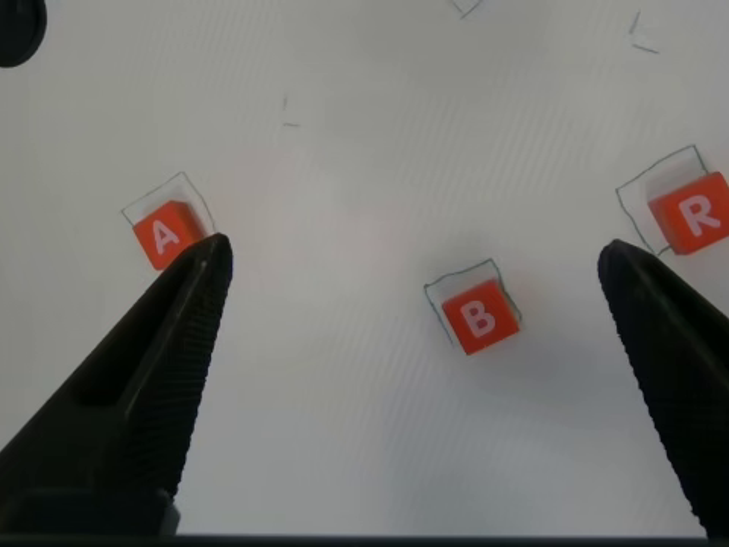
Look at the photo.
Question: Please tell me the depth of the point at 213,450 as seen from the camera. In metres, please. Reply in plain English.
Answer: From the viewpoint of this photo, the point at 213,450 is 0.296 metres away.

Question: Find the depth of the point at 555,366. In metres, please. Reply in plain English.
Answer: The camera sees the point at 555,366 at a depth of 0.253 metres.

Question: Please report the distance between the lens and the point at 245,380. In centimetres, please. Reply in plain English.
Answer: The camera sees the point at 245,380 at a depth of 29.0 centimetres.

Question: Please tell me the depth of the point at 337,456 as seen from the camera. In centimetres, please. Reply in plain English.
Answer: The camera is separated from the point at 337,456 by 28.0 centimetres.

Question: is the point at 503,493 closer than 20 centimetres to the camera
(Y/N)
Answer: N

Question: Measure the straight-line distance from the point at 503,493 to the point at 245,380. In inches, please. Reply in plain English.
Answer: From the point at 503,493 to the point at 245,380 it is 6.2 inches.

